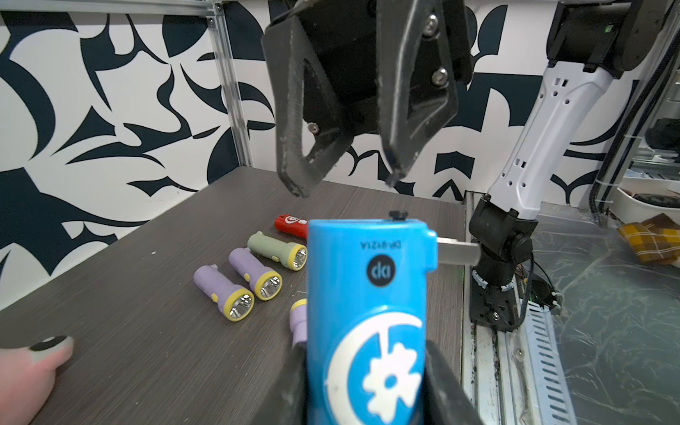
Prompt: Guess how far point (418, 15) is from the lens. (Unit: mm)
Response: Somewhere near 101 millimeters.

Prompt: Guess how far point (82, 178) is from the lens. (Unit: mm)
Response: Somewhere near 586 millimeters.

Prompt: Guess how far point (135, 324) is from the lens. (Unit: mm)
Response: Somewhere near 458 millimeters.

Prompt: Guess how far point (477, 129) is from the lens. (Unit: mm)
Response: Somewhere near 664 millimeters.

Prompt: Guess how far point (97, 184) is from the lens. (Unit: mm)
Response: Somewhere near 612 millimeters.

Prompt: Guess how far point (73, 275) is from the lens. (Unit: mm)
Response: Somewhere near 553 millimeters.

